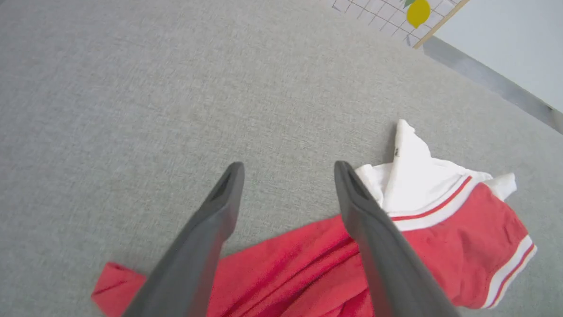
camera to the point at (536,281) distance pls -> 27 cm.
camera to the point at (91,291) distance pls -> 15 cm.
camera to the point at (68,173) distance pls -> 16 cm.
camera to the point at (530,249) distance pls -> 22 cm.
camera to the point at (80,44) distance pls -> 20 cm.
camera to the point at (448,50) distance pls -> 100 cm.
